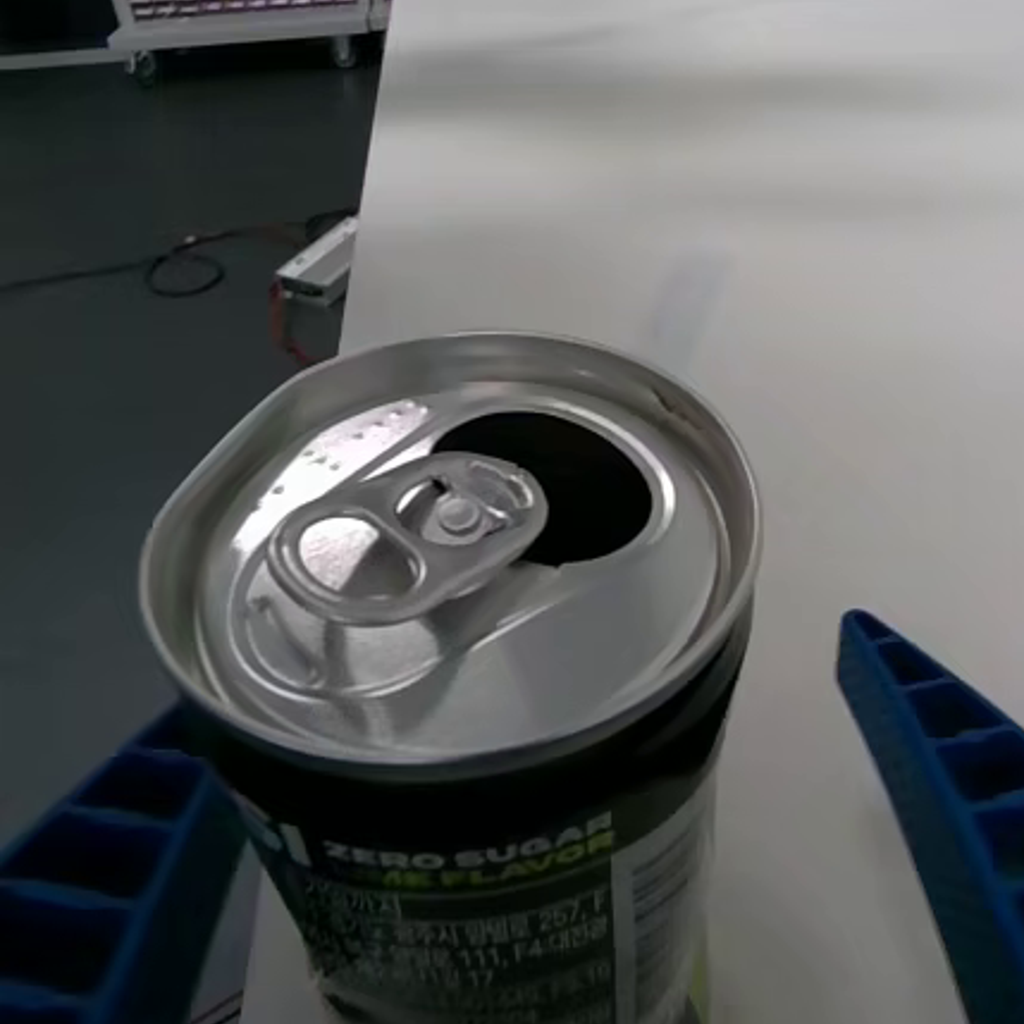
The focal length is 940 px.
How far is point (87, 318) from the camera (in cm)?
192.4
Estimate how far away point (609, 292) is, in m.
0.31
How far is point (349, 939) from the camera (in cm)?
7.4
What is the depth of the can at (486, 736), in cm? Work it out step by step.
True span ~ 4.0 cm
Edges: (199, 736), (722, 736)
Span in pixels = 722 - 199 = 523 px
Distance from the camera = focal length * true span / span in pixels = 940 * 4.0 / 523 = 7.2 cm
